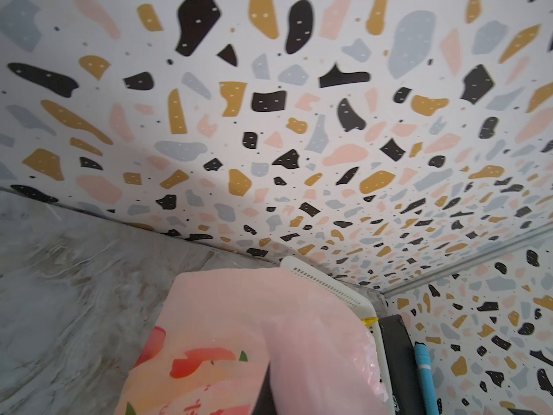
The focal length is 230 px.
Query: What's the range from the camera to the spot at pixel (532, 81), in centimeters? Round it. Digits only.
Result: 29
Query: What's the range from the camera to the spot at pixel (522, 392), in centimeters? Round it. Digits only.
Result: 58
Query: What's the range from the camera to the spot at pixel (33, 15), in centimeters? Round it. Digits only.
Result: 21
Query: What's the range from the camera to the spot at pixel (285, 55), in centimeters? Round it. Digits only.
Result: 25
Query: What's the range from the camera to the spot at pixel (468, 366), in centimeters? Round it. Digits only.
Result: 69
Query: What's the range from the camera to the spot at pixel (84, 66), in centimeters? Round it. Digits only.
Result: 24
